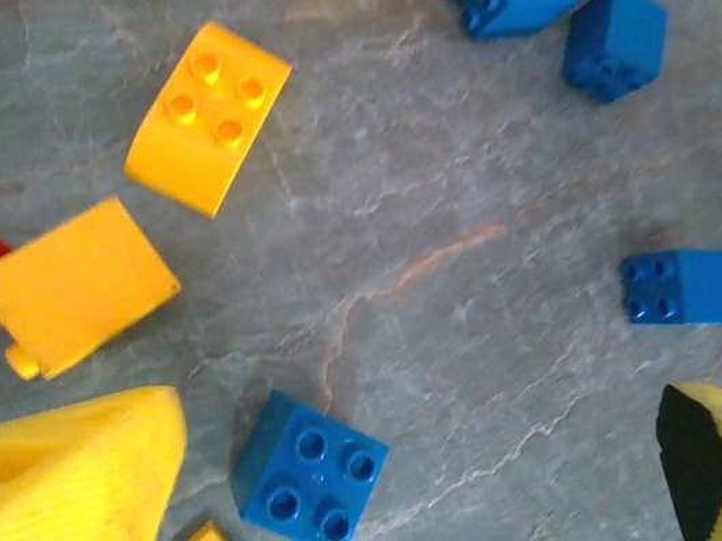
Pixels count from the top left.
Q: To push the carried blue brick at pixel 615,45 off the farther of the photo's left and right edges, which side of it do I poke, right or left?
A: right
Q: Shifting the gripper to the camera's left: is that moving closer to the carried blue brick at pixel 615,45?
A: no
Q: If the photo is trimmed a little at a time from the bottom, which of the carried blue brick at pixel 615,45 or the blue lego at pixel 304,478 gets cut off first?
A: the blue lego
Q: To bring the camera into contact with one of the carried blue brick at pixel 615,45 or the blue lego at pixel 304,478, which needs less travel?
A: the blue lego
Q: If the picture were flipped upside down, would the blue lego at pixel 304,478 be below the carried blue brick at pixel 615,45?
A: no
